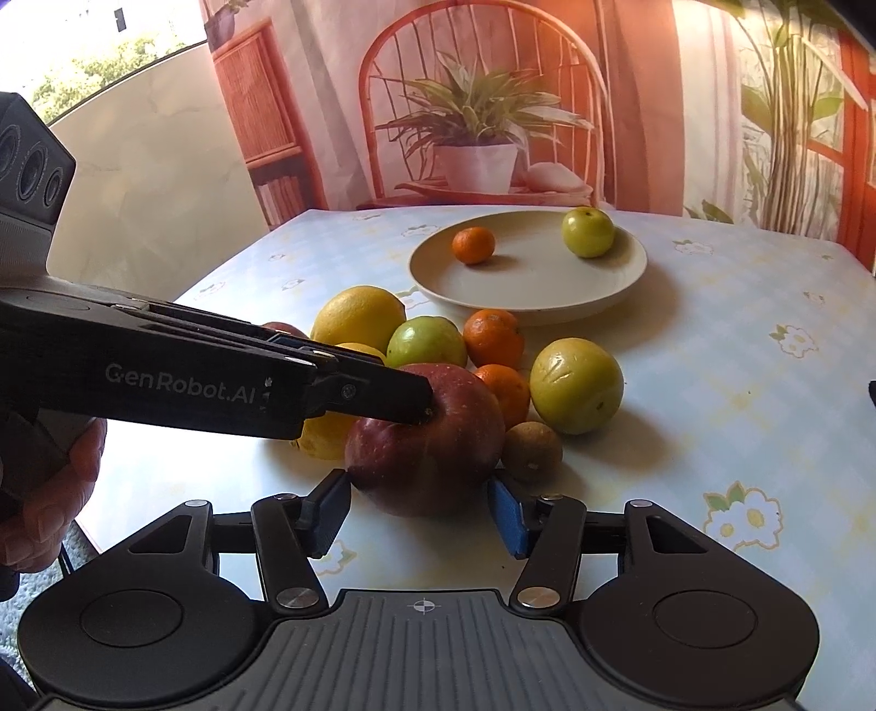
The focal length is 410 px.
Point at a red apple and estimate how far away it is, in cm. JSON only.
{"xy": [433, 467], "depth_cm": 12.8}
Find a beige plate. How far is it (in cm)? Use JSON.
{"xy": [534, 277], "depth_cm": 32.5}
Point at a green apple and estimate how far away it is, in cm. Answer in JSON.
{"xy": [588, 231], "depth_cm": 31.2}
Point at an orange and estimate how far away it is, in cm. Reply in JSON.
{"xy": [491, 334], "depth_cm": 22.8}
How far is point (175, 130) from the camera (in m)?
0.759
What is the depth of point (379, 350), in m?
0.247
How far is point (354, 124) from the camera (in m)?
0.617
